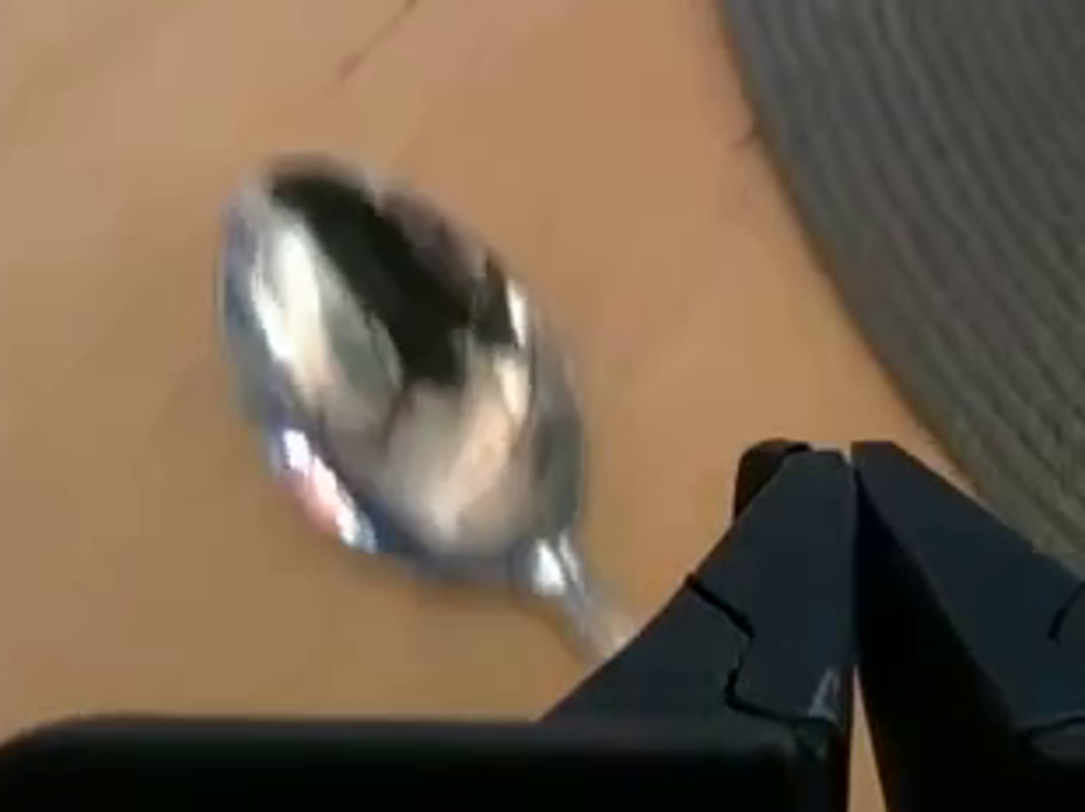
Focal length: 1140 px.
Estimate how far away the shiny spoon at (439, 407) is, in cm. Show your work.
Actual span ≈ 3.8 cm
Edges: (292, 487), (547, 350)
Apparent span = sqrt((547 - 292)^2 + (487 - 350)^2) = 289 px
Distance = focal length * actual span / apparent span = 1140 * 3.8 / 289 = 15.0 cm
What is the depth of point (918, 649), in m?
0.070
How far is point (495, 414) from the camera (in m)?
0.153
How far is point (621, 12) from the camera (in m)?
0.194
